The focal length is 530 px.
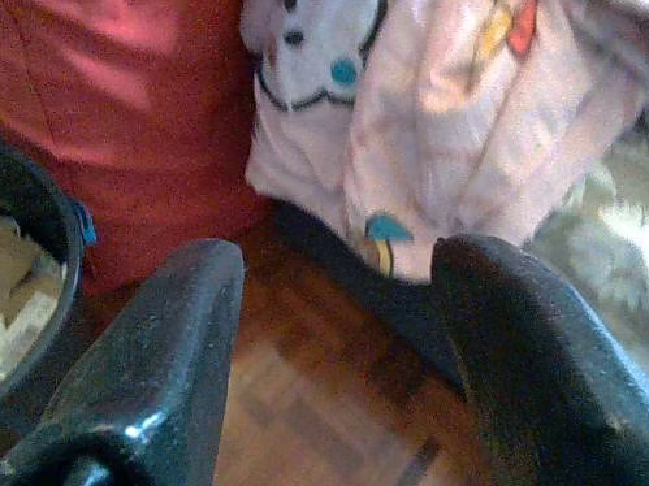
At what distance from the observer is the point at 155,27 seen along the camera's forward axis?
1.540ft

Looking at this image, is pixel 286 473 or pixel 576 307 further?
pixel 286 473

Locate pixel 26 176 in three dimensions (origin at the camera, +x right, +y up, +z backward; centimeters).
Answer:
(-28.8, 6.4, -50.0)

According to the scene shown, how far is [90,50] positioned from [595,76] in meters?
0.420

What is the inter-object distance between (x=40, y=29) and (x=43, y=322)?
0.291 meters

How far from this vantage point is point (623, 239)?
0.449m

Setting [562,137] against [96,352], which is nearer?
[96,352]

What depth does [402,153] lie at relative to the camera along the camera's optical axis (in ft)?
1.562

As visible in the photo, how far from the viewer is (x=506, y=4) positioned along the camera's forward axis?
440mm

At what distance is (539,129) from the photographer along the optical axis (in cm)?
42.8

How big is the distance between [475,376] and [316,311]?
0.720 meters

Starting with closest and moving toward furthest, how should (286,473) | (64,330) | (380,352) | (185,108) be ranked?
(64,330), (185,108), (286,473), (380,352)

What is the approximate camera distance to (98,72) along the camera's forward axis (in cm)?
46.5

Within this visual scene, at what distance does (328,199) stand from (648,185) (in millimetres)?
298

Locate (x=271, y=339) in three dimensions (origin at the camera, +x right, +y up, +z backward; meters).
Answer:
(-0.080, -0.143, -0.763)

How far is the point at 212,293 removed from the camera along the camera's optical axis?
0.075 metres

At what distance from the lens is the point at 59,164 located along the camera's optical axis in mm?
525

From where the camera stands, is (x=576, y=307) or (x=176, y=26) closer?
(x=576, y=307)

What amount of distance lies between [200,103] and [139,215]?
156 millimetres

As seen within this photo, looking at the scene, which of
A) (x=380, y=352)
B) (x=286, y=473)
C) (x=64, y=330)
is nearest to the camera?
(x=64, y=330)

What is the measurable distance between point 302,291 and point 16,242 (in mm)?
396

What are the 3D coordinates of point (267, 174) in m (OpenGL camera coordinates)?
(-0.067, 0.077, -0.600)

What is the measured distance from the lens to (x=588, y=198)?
17.97 inches
